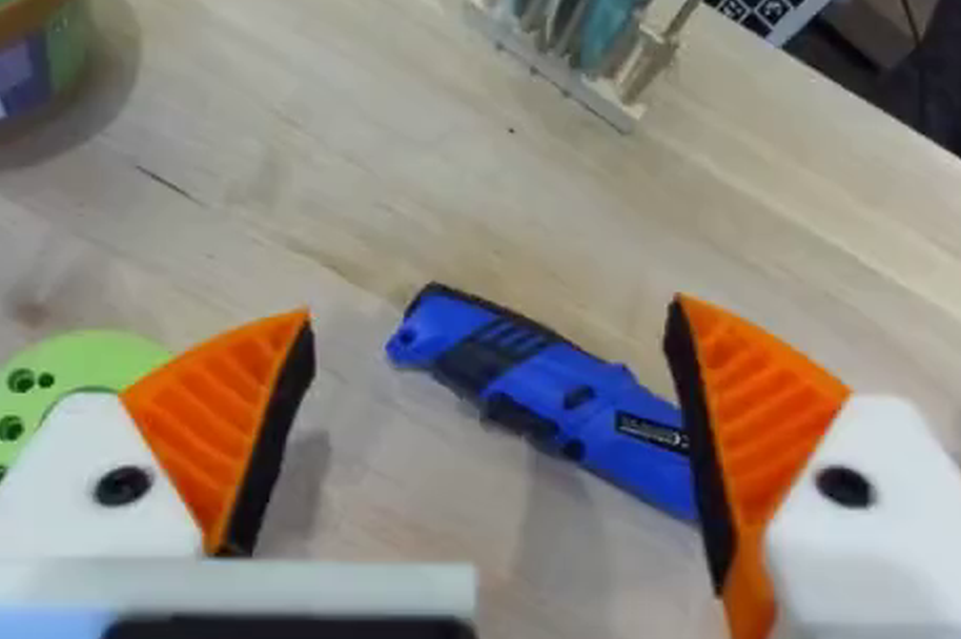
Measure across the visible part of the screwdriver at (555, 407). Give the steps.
Physical span ≈ 4.9 cm
Opposite edges: (536, 444), (585, 351)
Span in pixels = √((585 - 536)² + (444 - 351)²) = 105 px
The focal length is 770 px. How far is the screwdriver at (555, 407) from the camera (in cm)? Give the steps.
Distance = focal length · physical span / span in pixels = 770 · 4.9 / 105 = 35.9 cm
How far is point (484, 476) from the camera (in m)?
0.368
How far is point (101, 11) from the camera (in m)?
0.400
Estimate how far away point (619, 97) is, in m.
0.461
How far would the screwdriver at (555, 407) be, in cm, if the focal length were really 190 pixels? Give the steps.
Distance = focal length · physical span / span in pixels = 190 · 4.9 / 105 = 8.9 cm
